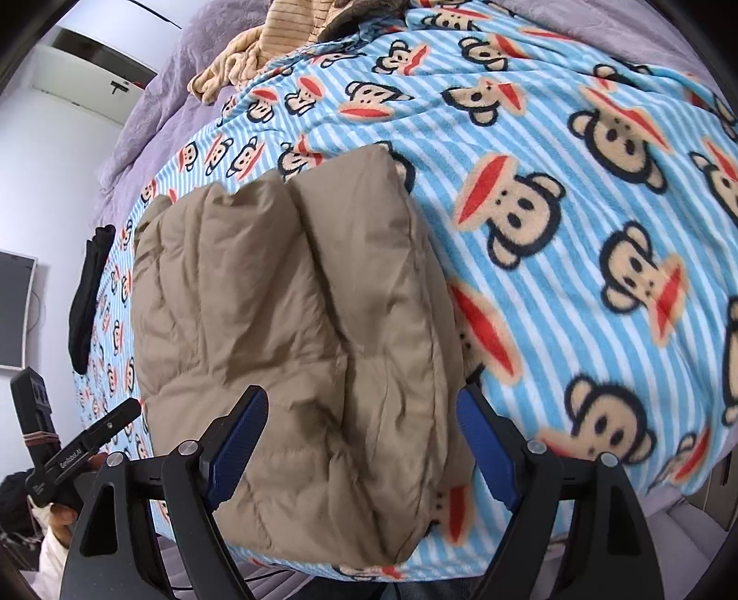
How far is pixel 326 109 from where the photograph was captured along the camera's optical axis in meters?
0.222

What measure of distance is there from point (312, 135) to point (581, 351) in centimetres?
27.9

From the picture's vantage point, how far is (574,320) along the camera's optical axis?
0.118m

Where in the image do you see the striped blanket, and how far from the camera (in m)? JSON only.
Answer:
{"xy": [576, 194], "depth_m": 0.117}

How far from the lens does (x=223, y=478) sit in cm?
6.4

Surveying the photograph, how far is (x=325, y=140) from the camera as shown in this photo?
217mm

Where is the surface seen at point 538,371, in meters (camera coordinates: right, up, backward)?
(0.094, -0.030, -0.127)

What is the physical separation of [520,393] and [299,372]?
0.118m

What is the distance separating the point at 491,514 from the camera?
12.3 cm

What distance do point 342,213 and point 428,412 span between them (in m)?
0.105

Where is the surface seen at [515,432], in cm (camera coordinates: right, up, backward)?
(4.8, -3.7, -7.3)

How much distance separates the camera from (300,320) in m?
0.143

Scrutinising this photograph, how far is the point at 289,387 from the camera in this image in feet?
0.445

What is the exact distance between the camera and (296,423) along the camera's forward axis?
125 millimetres

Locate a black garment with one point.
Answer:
(87, 295)

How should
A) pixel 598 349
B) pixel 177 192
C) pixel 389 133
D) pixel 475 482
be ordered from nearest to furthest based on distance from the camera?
pixel 598 349, pixel 475 482, pixel 389 133, pixel 177 192

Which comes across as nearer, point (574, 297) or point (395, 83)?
point (574, 297)

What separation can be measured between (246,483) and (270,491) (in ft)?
0.047

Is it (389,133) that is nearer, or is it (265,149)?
(389,133)
